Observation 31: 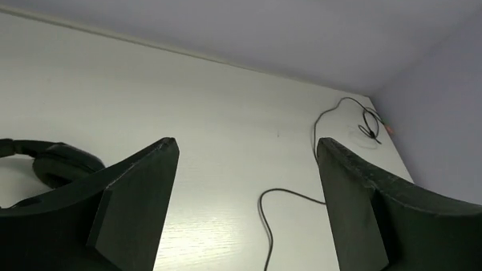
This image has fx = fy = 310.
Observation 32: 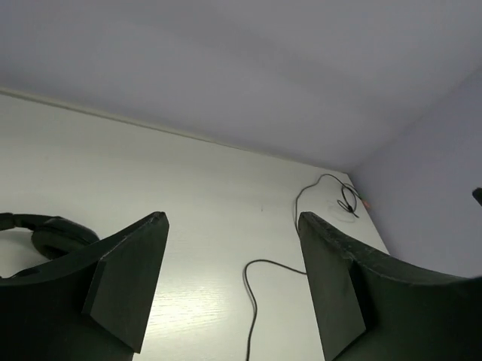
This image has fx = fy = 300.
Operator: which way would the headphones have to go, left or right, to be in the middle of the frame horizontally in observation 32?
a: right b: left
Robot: a
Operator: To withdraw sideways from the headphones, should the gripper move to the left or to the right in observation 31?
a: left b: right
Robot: b
